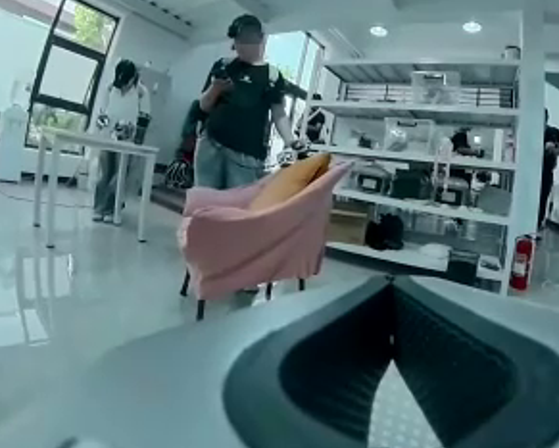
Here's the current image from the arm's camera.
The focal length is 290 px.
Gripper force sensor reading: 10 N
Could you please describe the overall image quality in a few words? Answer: Bright but slightly blurry
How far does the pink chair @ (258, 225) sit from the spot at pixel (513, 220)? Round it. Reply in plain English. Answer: I'd say 1.9 m.
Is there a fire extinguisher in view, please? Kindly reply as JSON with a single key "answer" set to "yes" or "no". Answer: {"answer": "yes"}
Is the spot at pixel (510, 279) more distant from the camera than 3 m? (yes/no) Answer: no
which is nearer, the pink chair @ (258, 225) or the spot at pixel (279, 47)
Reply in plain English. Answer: Closer: the pink chair @ (258, 225)
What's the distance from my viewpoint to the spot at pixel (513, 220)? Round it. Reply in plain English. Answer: Its depth is about 1.7 m.
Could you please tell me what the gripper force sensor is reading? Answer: 10 N
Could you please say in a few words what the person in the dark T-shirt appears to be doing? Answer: Standing and looking at a handheld device
